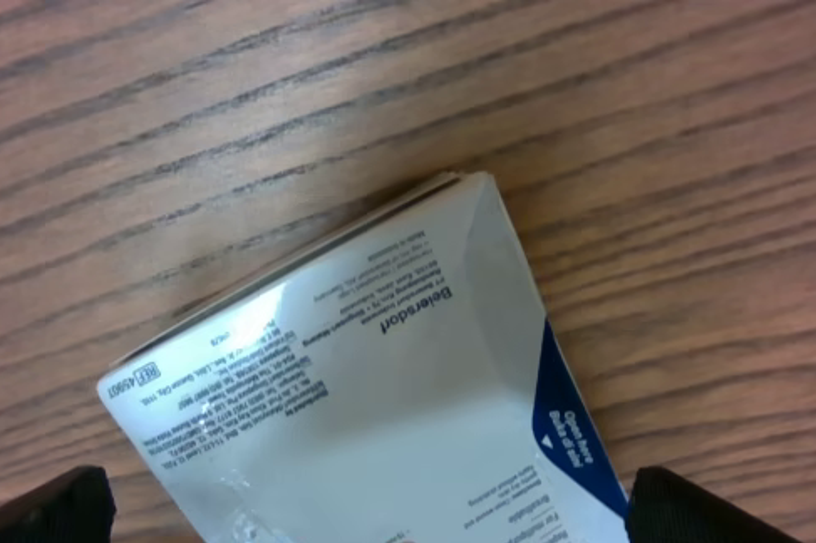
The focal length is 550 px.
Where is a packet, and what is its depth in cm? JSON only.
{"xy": [351, 413], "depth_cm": 10.0}
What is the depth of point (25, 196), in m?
0.13
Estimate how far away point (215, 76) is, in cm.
11.9
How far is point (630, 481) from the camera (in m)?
0.15
